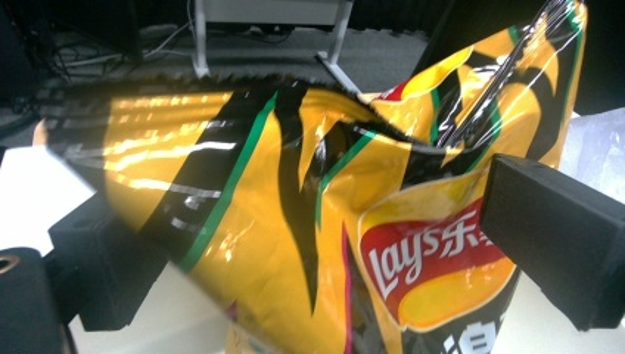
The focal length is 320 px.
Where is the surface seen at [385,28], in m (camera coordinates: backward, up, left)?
(-2.405, 1.117, -0.565)

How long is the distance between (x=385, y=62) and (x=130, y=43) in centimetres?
147.3

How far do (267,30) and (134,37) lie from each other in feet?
2.85

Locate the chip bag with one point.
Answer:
(310, 221)

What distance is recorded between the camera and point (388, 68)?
6.670 feet

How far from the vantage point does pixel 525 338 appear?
220 millimetres

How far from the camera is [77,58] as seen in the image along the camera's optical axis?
144.9 cm

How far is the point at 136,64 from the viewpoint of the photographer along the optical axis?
1512 millimetres

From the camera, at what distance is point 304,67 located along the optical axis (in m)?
1.84

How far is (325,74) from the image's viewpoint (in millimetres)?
1821

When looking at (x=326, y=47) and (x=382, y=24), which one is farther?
(x=382, y=24)

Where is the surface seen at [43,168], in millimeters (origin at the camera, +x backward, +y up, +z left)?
(-248, 6, 210)

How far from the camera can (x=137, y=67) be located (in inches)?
59.26

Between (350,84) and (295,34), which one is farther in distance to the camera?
(295,34)

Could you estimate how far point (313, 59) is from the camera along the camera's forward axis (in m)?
1.92

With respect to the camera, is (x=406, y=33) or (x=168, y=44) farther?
(x=406, y=33)

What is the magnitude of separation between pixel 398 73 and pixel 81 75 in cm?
169.5

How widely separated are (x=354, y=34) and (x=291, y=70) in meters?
0.82
